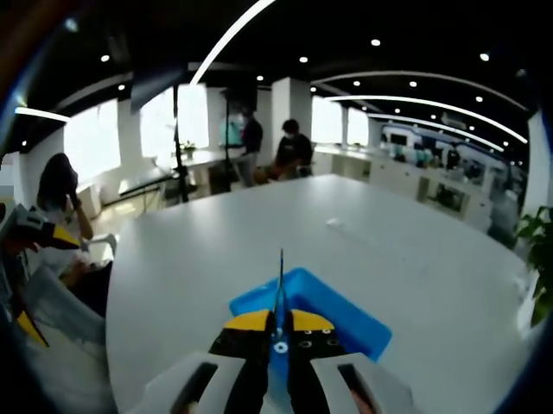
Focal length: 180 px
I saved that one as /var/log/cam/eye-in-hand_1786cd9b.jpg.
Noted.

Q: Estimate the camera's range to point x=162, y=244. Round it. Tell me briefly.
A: Approximately 0.41 m.
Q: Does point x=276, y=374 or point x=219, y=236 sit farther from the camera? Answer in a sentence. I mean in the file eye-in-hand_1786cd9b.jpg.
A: I think point x=219, y=236.
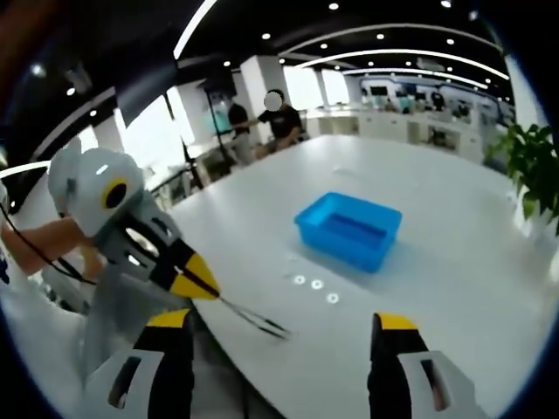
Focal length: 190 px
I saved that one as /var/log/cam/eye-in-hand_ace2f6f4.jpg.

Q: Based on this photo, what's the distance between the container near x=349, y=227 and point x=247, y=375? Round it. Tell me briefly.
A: Close to 0.32 m.
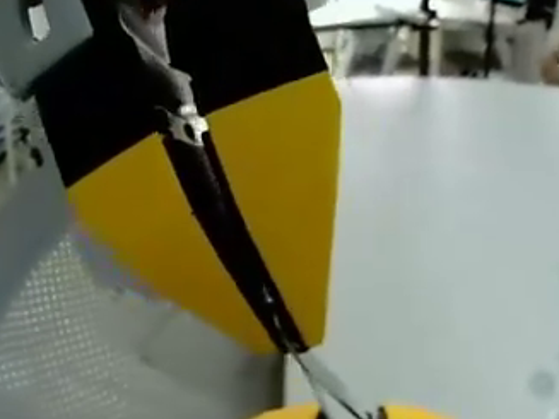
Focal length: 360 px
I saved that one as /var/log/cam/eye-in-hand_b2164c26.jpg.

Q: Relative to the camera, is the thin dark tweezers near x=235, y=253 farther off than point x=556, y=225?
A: No.
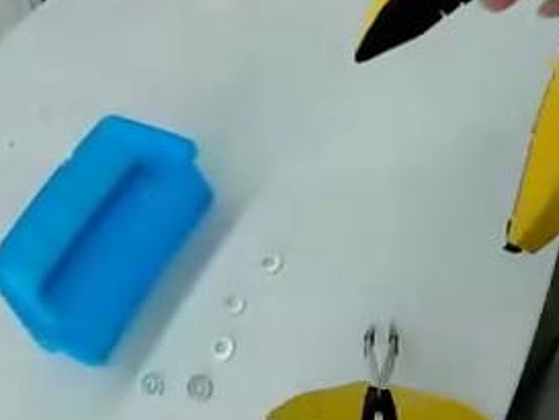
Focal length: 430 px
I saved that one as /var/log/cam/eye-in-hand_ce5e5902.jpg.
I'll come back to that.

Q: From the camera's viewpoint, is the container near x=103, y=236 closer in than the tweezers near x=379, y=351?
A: No.
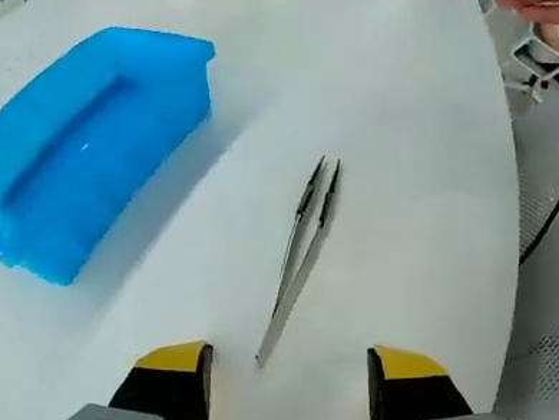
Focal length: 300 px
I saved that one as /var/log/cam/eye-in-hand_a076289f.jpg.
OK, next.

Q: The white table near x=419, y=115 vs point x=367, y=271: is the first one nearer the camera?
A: No.
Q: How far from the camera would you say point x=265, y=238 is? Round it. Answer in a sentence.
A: That's 0.16 m.
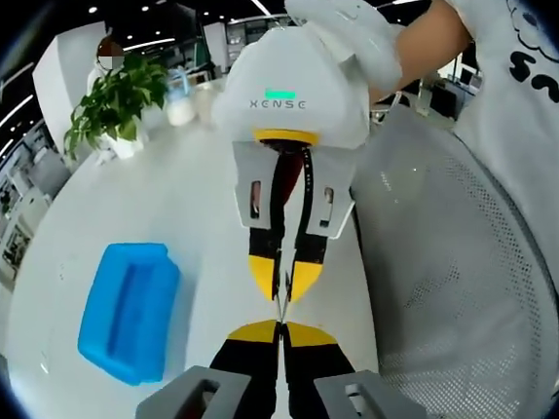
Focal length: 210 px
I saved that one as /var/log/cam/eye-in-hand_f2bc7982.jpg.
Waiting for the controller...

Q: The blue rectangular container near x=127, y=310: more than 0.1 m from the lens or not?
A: Yes.
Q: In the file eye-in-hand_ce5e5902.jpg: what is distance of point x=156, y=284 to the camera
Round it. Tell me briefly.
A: Depth: 0.30 m.
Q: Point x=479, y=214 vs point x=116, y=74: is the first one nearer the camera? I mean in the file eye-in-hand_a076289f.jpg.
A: Yes.
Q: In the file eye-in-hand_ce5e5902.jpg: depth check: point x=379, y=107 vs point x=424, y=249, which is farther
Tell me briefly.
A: Probably point x=379, y=107.
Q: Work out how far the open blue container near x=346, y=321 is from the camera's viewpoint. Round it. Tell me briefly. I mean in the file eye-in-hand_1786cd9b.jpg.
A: Close to 0.21 m.
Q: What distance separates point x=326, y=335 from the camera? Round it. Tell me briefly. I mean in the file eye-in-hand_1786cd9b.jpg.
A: Around 0.07 m.
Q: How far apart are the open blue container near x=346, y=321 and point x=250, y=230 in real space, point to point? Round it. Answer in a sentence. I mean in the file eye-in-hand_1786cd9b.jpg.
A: It comes to 0.34 m.
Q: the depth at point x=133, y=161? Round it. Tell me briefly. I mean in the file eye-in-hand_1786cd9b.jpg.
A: Roughly 2.97 m from the viewpoint.
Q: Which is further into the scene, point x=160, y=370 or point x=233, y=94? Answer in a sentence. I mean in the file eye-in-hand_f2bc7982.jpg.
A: Point x=160, y=370 is further away.
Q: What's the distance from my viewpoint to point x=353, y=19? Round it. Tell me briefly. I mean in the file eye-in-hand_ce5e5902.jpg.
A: About 0.42 m.
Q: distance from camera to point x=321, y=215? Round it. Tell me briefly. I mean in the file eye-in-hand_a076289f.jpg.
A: Approximately 0.16 m.
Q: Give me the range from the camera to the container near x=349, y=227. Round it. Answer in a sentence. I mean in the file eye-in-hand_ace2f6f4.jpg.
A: It's 0.37 m away.
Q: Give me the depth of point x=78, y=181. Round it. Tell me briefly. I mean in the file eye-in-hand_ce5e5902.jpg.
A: Roughly 0.34 m from the viewpoint.
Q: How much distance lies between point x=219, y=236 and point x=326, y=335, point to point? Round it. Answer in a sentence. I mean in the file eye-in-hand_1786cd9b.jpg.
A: It comes to 0.42 m.
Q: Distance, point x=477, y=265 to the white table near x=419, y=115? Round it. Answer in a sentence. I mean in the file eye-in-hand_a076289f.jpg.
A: It's about 0.13 m.
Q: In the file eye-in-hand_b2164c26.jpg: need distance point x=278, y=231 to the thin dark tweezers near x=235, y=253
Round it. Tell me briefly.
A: Around 0.01 m, point to point.
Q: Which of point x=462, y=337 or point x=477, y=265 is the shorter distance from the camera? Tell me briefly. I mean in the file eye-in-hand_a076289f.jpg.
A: Point x=462, y=337, it seems.
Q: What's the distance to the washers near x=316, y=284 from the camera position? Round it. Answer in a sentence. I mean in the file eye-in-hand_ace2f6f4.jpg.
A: That's 0.28 m.
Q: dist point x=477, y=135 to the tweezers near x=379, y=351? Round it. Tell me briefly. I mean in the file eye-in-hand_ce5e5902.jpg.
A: Straight line: 0.17 m.
